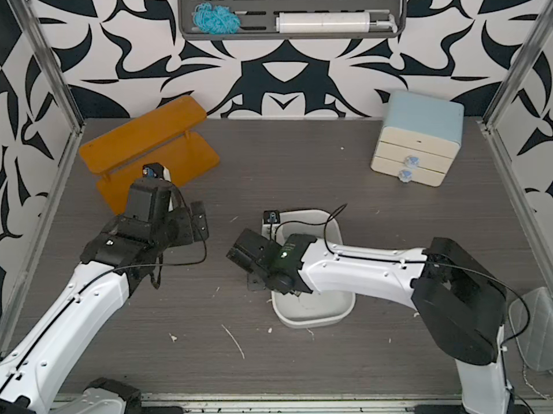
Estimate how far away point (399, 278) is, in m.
0.517
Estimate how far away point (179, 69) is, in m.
1.139
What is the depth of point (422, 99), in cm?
105.9
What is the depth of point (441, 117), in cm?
102.0
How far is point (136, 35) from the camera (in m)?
1.051
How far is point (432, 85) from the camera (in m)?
1.180
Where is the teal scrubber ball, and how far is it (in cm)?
(208, 17), 92.1 cm
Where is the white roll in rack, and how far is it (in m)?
(285, 22), 0.917 m
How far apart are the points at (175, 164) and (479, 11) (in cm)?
81.7
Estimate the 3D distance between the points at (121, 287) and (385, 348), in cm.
55.5
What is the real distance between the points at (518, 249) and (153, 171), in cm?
80.0
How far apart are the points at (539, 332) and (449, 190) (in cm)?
37.1
